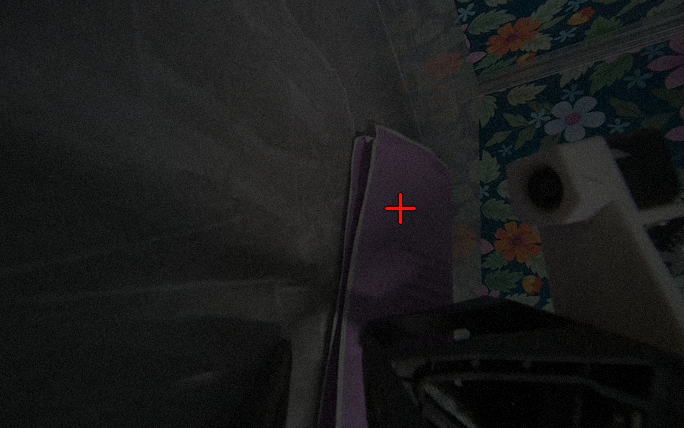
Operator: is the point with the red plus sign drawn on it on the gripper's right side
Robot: yes
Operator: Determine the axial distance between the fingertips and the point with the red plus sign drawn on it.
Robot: 74 millimetres
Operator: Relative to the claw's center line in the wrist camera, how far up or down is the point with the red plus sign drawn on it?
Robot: 24 millimetres up
